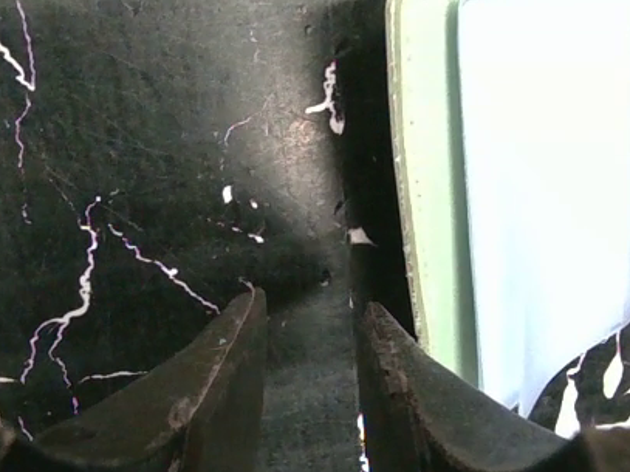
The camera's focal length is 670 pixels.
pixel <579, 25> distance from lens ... 5.6 in
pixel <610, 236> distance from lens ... 6.7 in
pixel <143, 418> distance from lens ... 3.3 in
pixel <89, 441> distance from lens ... 2.9 in
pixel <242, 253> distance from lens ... 6.3 in
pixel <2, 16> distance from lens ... 5.1 in
